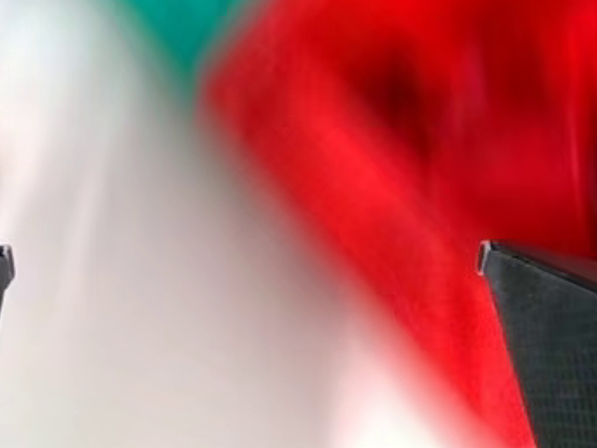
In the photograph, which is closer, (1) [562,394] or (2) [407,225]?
(1) [562,394]

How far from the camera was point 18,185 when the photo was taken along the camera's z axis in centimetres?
19.7

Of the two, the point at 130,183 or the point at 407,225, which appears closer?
the point at 407,225

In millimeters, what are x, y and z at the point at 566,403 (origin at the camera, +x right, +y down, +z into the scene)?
(31, 21, 85)

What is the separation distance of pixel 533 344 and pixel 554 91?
115 mm

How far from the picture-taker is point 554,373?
0.088 metres

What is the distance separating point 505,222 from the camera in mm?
170

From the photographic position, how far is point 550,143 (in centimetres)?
17.9

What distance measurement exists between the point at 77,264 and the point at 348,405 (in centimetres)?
8.1

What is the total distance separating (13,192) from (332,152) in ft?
0.315

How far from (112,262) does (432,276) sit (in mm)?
86

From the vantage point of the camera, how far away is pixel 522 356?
0.318 ft

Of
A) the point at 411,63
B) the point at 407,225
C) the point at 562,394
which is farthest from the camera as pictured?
the point at 411,63

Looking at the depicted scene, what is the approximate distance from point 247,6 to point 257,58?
15 mm

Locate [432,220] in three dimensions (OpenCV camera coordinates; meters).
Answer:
(0.029, -0.001, 0.159)

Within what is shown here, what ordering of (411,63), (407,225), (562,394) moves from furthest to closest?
(411,63) > (407,225) > (562,394)

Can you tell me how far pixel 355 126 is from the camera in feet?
0.552

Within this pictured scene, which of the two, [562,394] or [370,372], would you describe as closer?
[562,394]

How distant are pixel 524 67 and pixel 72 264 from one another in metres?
0.136

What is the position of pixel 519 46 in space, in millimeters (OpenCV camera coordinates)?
(62, -50, 201)

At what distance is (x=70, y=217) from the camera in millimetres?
194

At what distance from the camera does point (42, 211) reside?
7.61 inches

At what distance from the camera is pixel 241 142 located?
0.618 ft
